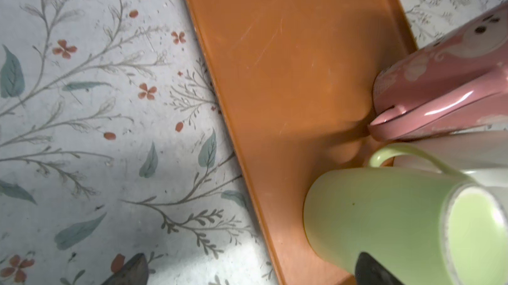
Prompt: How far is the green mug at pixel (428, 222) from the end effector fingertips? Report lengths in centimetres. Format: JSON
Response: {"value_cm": 9.3}

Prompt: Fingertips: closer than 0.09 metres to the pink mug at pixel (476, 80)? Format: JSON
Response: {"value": false}

